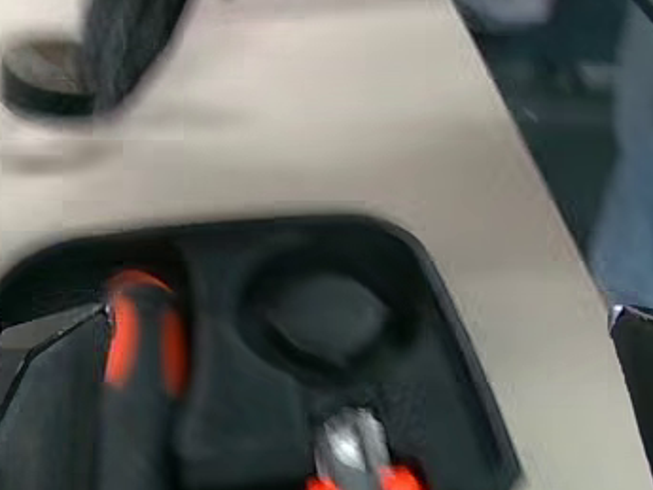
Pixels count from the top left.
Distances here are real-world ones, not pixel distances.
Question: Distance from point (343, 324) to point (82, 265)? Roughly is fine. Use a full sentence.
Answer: Point (343, 324) lies at a distance from point (82, 265) of about 9 cm.

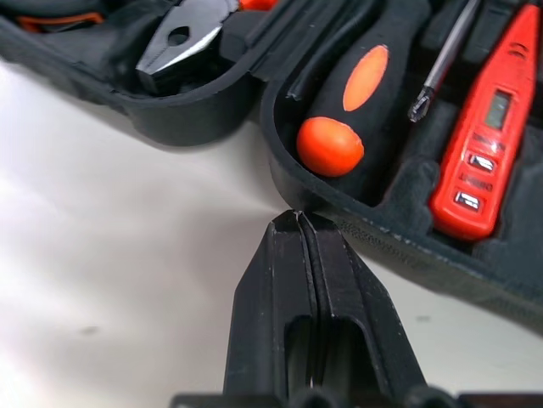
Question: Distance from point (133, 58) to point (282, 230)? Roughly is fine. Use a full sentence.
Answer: Point (133, 58) lies at a distance from point (282, 230) of about 8 cm.

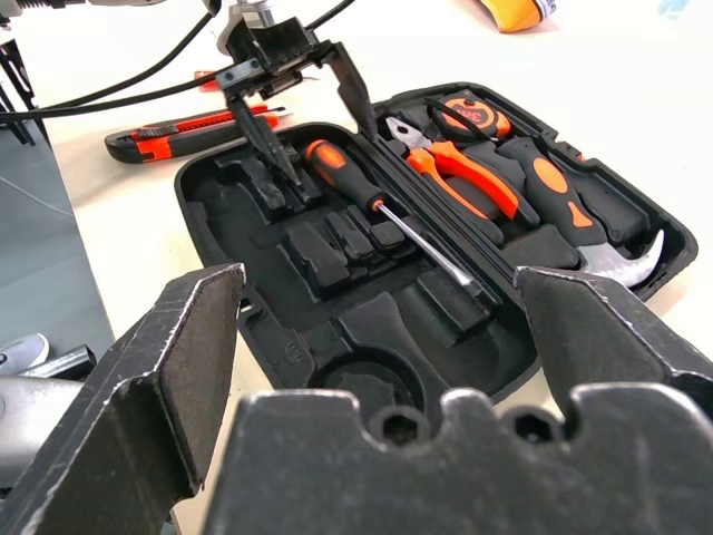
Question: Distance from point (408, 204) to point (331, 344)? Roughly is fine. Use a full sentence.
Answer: Point (408, 204) lies at a distance from point (331, 344) of about 12 cm.

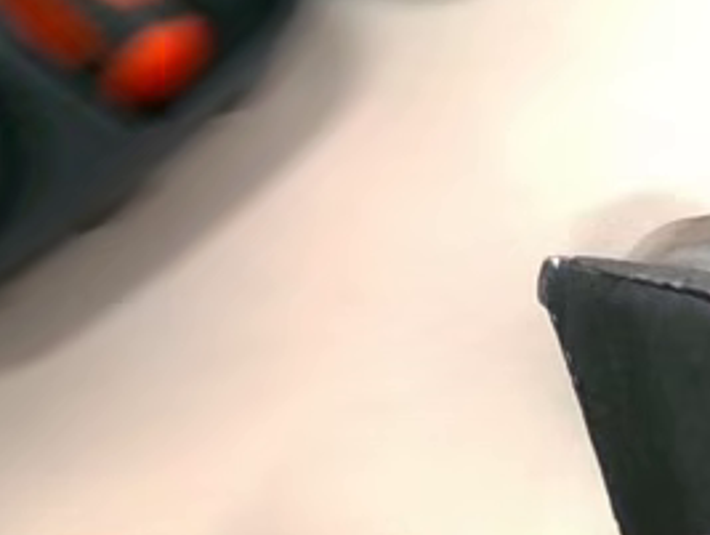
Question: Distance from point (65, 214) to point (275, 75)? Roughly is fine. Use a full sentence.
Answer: Point (65, 214) lies at a distance from point (275, 75) of about 7 cm.

